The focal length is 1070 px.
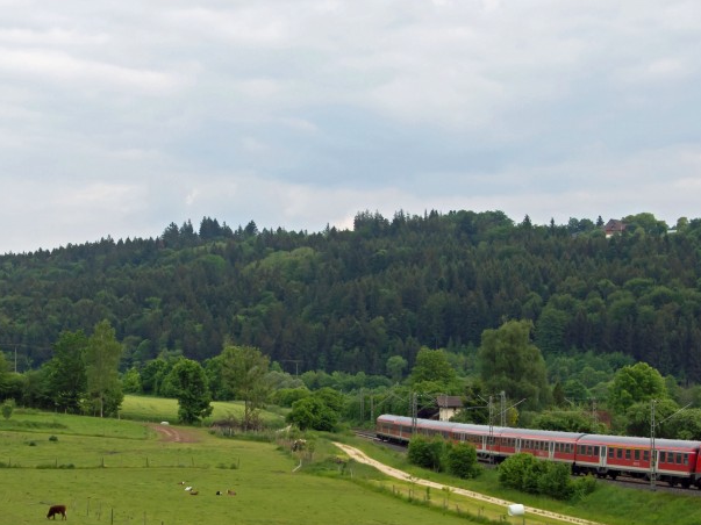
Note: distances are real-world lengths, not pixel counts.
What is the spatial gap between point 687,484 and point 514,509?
1715 centimetres

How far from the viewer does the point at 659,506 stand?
67547 mm

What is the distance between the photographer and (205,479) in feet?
234

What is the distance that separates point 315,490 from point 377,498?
4.30m

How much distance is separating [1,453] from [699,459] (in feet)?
162

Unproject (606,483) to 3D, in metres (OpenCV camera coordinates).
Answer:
(18.34, 16.02, 77.99)

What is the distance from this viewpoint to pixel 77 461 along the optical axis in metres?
77.1

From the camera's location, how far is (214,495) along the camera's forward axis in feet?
205

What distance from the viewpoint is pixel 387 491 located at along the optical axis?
74.1 metres

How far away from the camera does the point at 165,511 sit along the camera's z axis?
175 feet

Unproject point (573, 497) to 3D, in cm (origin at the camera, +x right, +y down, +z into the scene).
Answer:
(1572, 1671, 7636)

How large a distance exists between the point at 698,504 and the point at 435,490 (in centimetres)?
2070

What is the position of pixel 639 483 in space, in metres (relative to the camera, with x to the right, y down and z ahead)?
(20.43, 15.76, 76.92)

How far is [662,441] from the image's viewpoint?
255 feet

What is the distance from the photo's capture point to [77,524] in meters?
46.6

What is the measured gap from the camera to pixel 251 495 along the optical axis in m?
64.4
